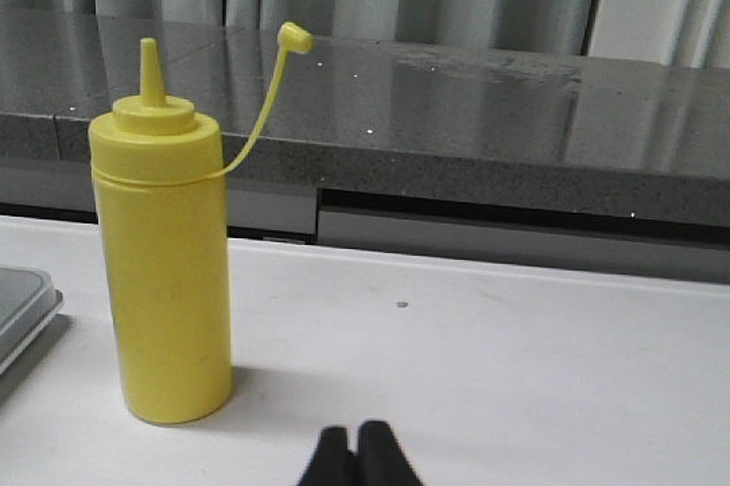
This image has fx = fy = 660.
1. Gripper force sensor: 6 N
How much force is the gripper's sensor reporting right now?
6 N
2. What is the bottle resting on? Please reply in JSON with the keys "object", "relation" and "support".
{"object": "bottle", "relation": "on", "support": "white surface"}
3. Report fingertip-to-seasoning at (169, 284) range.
23 cm.
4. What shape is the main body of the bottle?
It is roughly a cylinder.
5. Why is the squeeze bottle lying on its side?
It isn't; it's standing upright.
